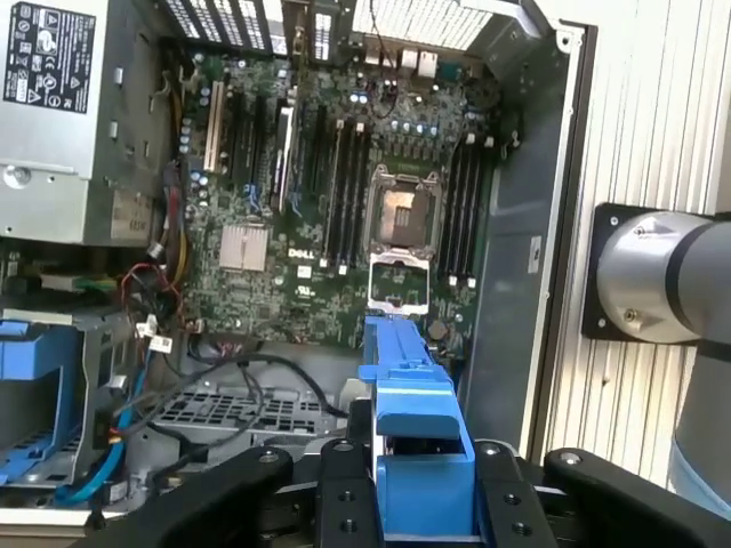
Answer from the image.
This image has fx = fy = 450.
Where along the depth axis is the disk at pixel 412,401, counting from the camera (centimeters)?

12.0 cm

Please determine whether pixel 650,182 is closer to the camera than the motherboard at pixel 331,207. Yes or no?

no

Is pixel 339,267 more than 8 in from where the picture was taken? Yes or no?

yes

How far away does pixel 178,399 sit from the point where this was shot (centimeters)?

44.6 cm

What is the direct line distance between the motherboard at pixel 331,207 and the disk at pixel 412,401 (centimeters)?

36.4 cm

